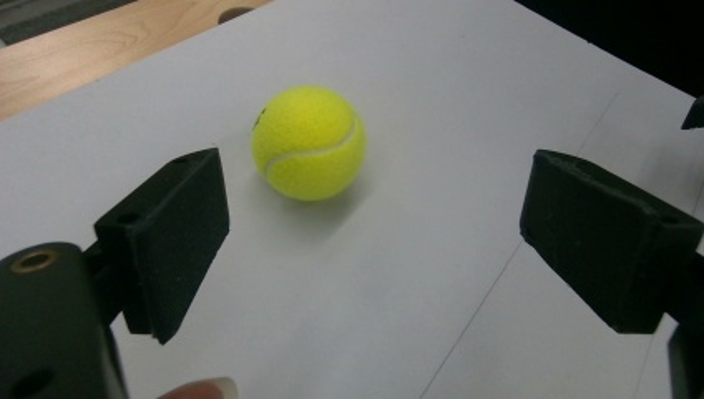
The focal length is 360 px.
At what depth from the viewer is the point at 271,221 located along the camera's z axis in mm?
218

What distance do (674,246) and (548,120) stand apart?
282mm

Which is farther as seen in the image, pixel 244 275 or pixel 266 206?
pixel 266 206

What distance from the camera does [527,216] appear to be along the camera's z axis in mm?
96

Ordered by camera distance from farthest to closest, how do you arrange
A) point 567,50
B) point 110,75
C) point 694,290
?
point 567,50, point 110,75, point 694,290

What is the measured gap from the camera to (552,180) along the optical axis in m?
0.087

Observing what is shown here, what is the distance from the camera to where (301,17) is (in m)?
0.331

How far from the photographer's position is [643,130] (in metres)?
0.322

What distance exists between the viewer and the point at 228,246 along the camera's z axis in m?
0.206

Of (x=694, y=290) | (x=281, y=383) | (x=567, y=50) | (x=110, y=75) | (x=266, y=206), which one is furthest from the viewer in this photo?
(x=567, y=50)

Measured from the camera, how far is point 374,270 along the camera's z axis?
212mm

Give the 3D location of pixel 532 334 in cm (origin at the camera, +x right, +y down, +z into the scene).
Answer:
(10.6, 7.9, 20.7)

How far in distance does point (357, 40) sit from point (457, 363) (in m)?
0.272

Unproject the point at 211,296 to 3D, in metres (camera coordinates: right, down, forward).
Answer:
(-0.073, 0.052, 0.189)

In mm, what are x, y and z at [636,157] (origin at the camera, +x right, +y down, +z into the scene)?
(244, -36, 303)

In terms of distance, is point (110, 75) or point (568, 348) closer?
point (568, 348)

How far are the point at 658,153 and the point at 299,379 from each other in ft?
1.132

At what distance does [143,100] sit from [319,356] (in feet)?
0.696

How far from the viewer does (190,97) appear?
26.2 centimetres

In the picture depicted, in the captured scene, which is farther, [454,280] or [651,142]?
[651,142]

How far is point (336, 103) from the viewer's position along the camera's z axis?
7.62 inches

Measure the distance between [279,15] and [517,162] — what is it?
244 millimetres

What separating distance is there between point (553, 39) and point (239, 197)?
363mm
